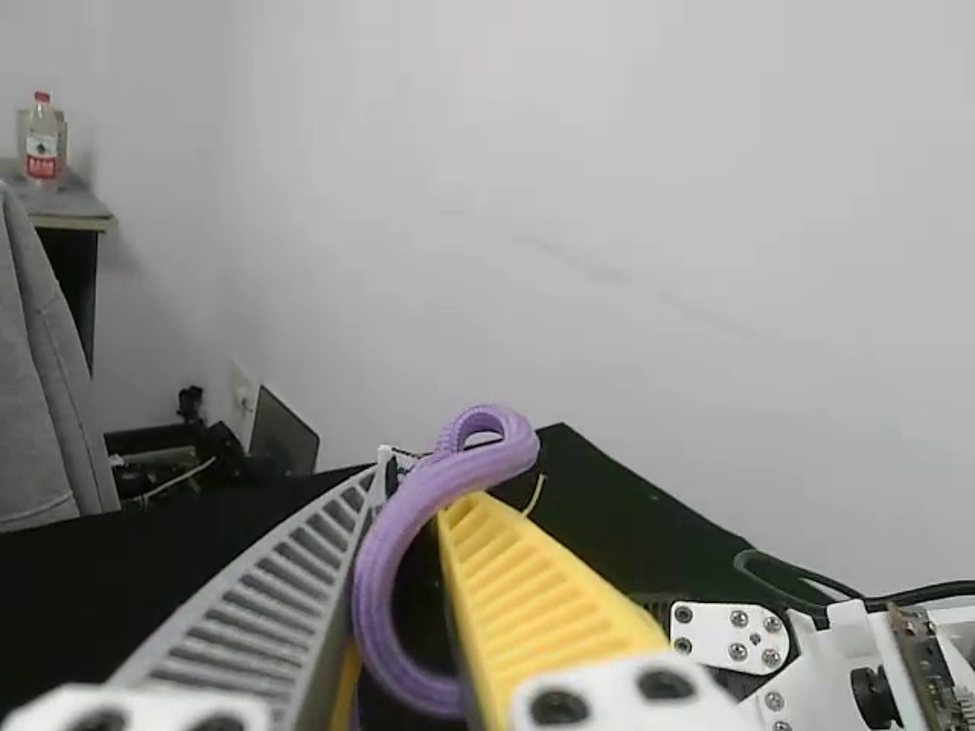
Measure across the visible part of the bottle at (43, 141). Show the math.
True size ≈ 24.7 cm
Edge pixels: (43, 92), (43, 188)
Apparent size = 188 - 92 = 96 px
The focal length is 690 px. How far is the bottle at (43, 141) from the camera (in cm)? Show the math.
Depth = focal length * true size / apparent size = 690 * 24.7 / 96 = 177.5 cm
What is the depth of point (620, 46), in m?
0.902
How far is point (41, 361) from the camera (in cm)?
72.2
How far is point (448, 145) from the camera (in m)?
1.168
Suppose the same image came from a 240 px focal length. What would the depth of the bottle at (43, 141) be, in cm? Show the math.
Depth = focal length * true size / apparent size = 240 * 24.7 / 96 = 61.8 cm
